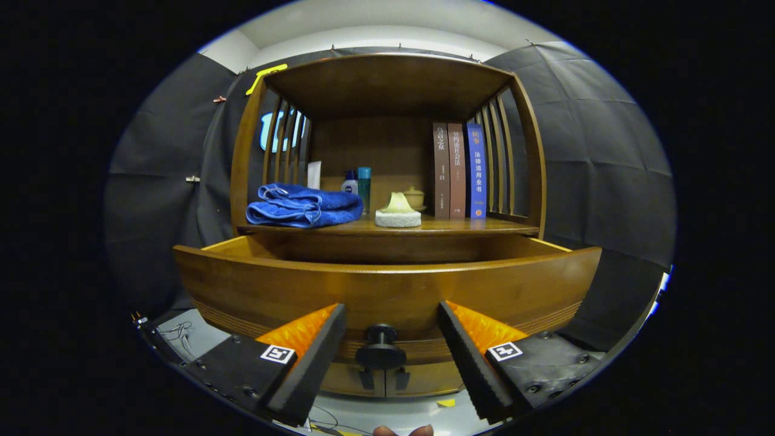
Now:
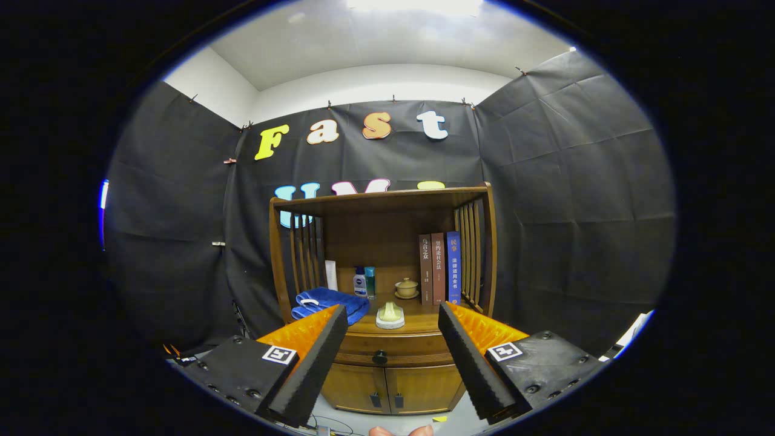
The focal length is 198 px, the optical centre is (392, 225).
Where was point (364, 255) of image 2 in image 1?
[358, 162]
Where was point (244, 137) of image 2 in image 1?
[239, 80]
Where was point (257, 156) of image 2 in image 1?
[248, 91]
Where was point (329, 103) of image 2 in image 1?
[333, 46]
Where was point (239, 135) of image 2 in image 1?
[233, 79]
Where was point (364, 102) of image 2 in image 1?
[369, 46]
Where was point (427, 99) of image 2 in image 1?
[434, 50]
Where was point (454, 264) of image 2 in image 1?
[477, 160]
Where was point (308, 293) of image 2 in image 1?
[276, 185]
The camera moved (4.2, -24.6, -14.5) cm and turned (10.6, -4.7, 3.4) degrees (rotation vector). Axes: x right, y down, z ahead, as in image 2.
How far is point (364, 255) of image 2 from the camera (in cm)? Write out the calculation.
Match in image 1: (358, 162)
Lens distortion: too large to triangulate
Depth by eye ≈ 77.2 cm
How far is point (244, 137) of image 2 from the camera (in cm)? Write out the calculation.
Match in image 1: (239, 80)
Lens distortion: too large to triangulate
Depth by eye ≈ 116.9 cm
